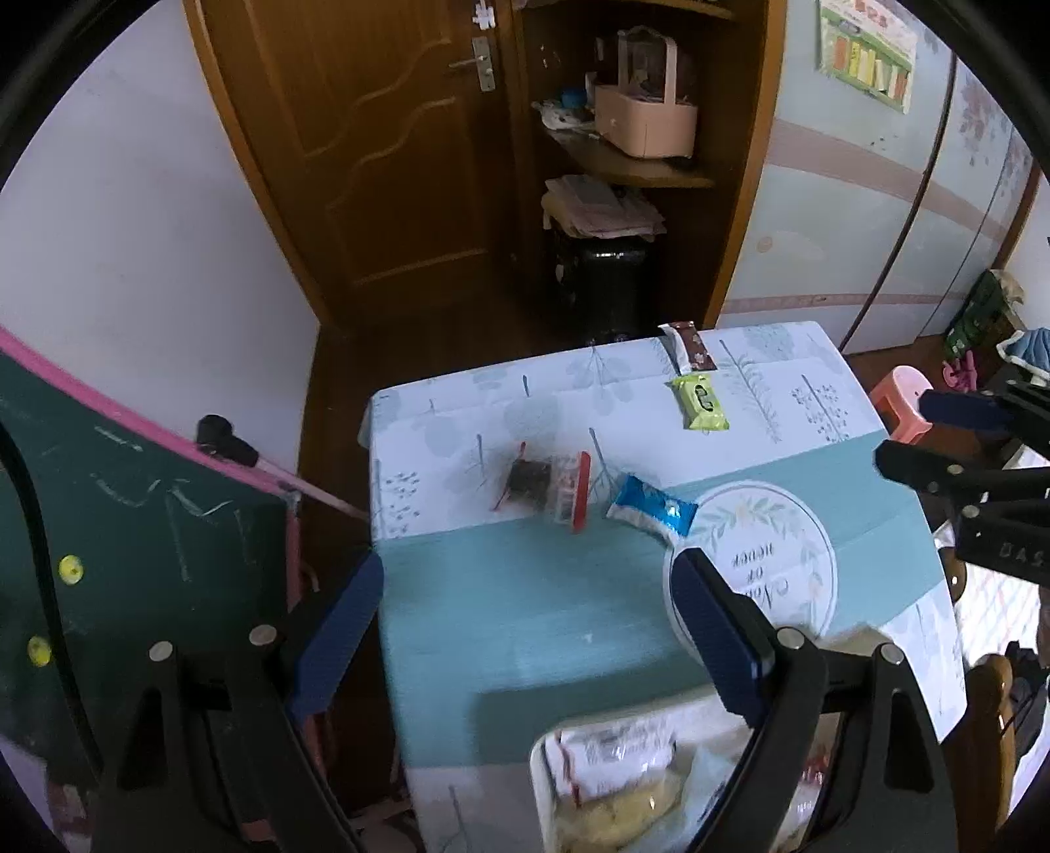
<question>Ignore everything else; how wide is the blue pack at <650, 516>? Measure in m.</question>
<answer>About 0.042 meters, judging by the image.</answer>
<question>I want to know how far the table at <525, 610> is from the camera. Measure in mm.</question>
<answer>The table at <525, 610> sits about 337 millimeters away.</answer>
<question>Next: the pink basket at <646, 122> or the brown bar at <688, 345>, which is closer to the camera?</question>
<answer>Should be the brown bar.</answer>
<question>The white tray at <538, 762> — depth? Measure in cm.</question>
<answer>It's 21.2 centimeters away.</answer>
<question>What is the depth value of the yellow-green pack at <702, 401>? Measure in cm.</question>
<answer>Roughly 41.0 centimeters.</answer>
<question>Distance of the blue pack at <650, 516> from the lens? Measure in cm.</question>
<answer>Around 35.2 centimeters.</answer>
